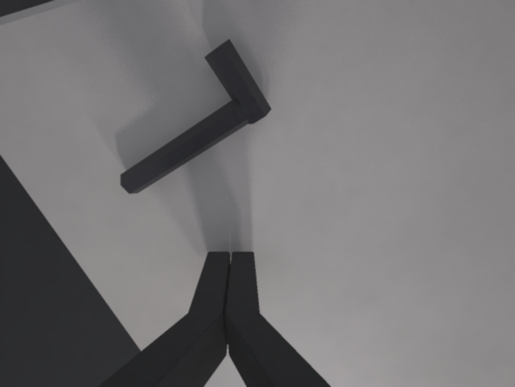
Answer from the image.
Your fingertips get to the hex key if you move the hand 0.004 metres left, 0.057 metres up and 0.001 metres back.
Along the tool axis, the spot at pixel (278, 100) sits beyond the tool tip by 0.006 metres.
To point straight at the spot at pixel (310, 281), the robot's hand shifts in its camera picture down.
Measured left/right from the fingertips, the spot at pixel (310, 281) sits 0.032 metres right.
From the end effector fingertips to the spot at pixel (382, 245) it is 0.059 metres.
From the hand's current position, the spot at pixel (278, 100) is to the right.
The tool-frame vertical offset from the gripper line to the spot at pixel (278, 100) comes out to 0.064 metres up.
